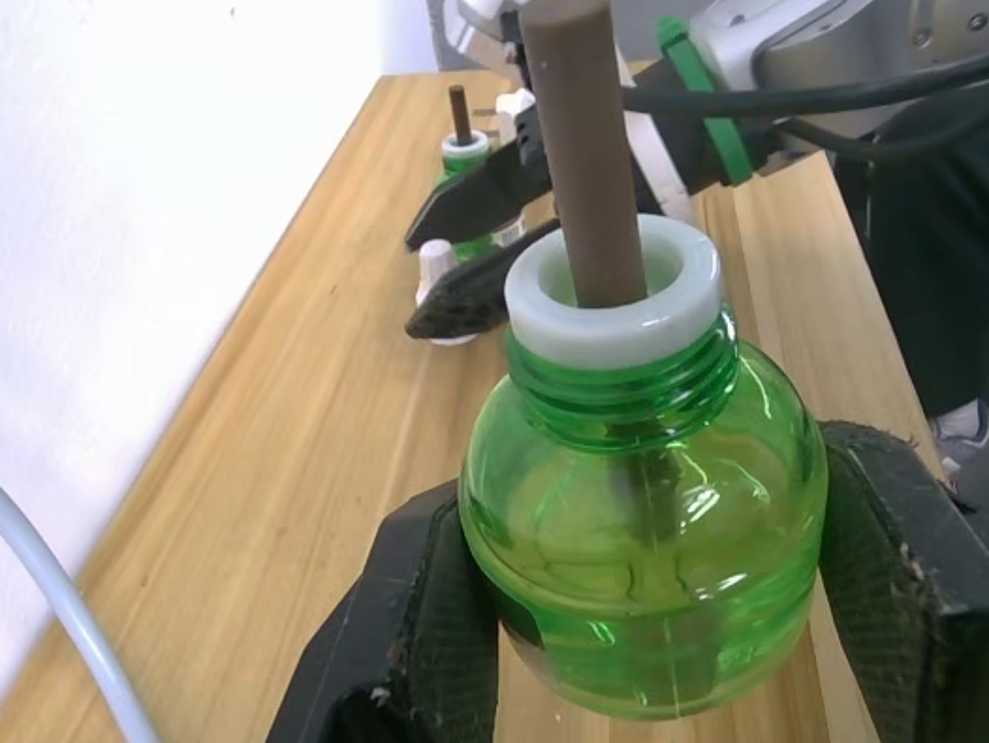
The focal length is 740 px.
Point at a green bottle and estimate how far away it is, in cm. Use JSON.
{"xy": [642, 552], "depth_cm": 7.7}
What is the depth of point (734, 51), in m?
0.245
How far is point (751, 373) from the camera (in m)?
0.084
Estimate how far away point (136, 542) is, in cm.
26.9
